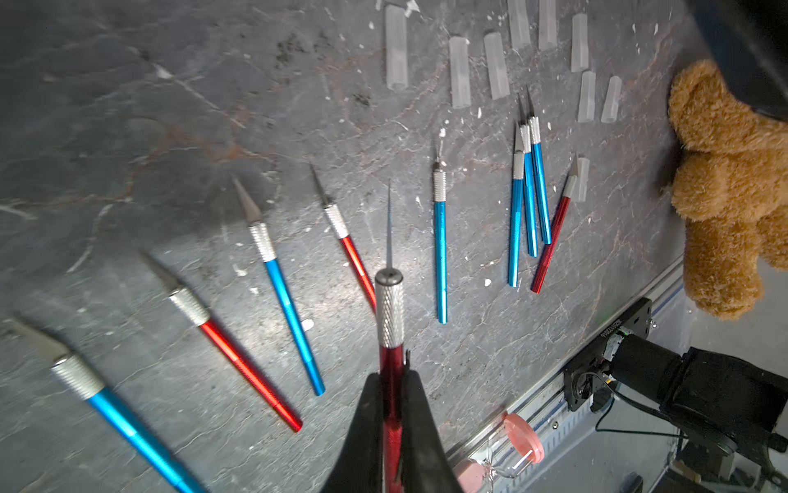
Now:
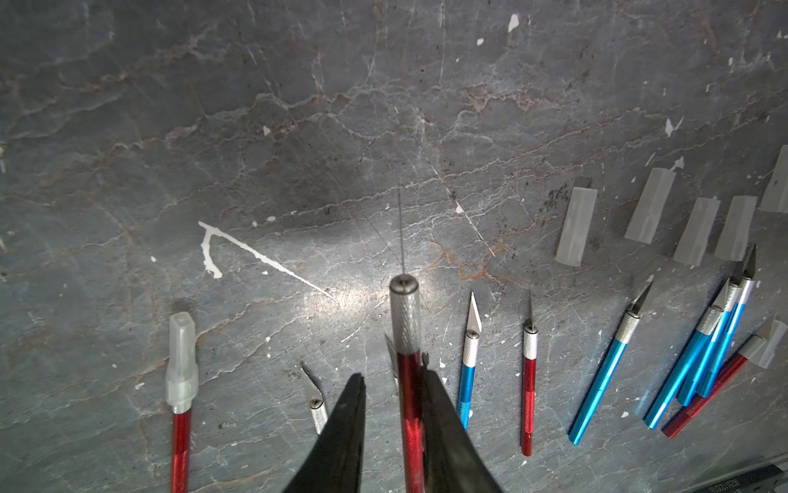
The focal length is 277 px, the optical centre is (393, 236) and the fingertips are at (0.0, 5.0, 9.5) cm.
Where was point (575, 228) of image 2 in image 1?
[330, 84]
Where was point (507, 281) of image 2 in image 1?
[276, 156]
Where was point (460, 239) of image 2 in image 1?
[184, 111]
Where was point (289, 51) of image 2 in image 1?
out of view
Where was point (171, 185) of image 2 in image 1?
out of view
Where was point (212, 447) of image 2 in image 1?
out of view
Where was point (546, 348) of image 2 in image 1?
[364, 227]
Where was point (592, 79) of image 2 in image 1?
out of view
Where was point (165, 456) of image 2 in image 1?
out of view
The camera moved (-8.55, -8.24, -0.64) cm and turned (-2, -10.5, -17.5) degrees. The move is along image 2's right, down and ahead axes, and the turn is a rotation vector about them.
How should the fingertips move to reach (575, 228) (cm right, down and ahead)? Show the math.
In image 1: (330, 84)
Lens distortion: small
With the camera's turn undone = (330, 84) rotated by (2, 10.5, 17.5) degrees = (430, 68)
Parallax in y = 68 - 228 = -160 px
Pixels from centre = 68 - 236 = -168 px
Depth = (focal length * move down - pixels from centre * move ahead) / parallax = (277 * (-8.24) - (-168) * (-0.64)) / (-160) = (-2282.48 - 107.52) / (-160) = -2390 / (-160) = 14.9 cm
Right of the camera = (x - centre x) * depth / focal length = (575 - 393) * 14.9 / 277 = 9.8 cm
Down from the camera = (y - centre y) * depth / focal length = (228 - 236) * 14.9 / 277 = -0.4 cm
From the fingertips = (right, down, depth) - fingertips = (9.8, -0.4, 14.9) - (0.0, 5.0, 9.5) = (9.8, -5.4, 5.4) cm
Is that point where the fingertips would close? no
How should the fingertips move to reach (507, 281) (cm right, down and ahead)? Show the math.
In image 1: (276, 156)
Lens distortion: small
With the camera's turn undone = (276, 156) rotated by (2, 10.5, 17.5) degrees = (359, 127)
Parallax in y = 127 - 281 = -154 px
Pixels from centre = 127 - 236 = -109 px
Depth = (focal length * move down - pixels from centre * move ahead) / parallax = (277 * (-8.24) - (-109) * (-0.64)) / (-154) = (-2282.48 - 69.76) / (-154) = -2352.24 / (-154) = 15.3 cm
Right of the camera = (x - centre x) * depth / focal length = (507 - 393) * 15.3 / 277 = 6.3 cm
Down from the camera = (y - centre y) * depth / focal length = (281 - 236) * 15.3 / 277 = 2.5 cm
From the fingertips = (right, down, depth) - fingertips = (6.3, 2.5, 15.3) - (0.0, 5.0, 9.5) = (6.3, -2.5, 5.8) cm
Is that point where the fingertips would close? no
